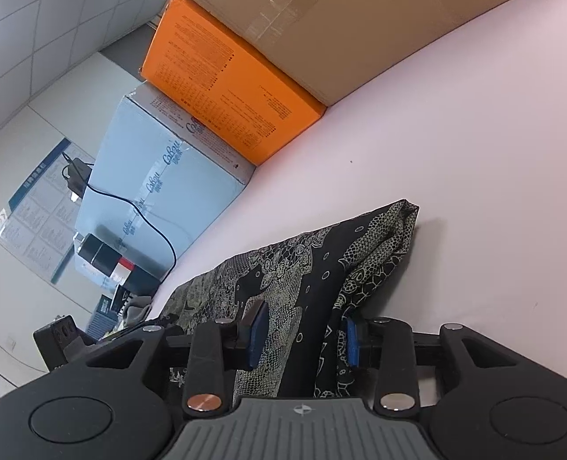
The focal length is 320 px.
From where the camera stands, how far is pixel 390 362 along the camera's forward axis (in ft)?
0.23

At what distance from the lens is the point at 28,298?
199.9 centimetres

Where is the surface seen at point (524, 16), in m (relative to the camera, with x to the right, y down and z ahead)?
(0.198, -0.180, 0.173)

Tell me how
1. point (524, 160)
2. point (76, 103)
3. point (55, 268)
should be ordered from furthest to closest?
point (76, 103)
point (55, 268)
point (524, 160)

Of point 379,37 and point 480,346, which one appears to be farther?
point 379,37

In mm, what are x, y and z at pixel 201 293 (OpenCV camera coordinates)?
(-86, 65, 330)

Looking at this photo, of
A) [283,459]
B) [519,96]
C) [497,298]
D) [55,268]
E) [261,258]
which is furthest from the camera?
[55,268]

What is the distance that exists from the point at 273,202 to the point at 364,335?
316mm

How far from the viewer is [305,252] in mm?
187

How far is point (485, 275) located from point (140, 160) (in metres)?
0.60

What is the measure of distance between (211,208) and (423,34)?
0.48 meters

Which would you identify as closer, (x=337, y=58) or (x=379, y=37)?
(x=379, y=37)

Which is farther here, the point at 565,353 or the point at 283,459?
the point at 565,353

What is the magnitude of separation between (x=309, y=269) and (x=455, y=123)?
0.14 meters

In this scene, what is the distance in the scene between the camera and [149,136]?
1.773 feet

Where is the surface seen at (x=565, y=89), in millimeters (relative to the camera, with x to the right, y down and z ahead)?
(150, -76, 114)

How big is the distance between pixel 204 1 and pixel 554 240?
0.47m

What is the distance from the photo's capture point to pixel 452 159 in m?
0.17

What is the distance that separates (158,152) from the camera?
0.56m

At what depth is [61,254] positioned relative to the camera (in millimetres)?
2312

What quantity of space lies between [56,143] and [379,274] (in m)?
3.41

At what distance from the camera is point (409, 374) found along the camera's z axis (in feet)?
0.21

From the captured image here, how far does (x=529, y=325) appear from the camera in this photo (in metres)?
0.09
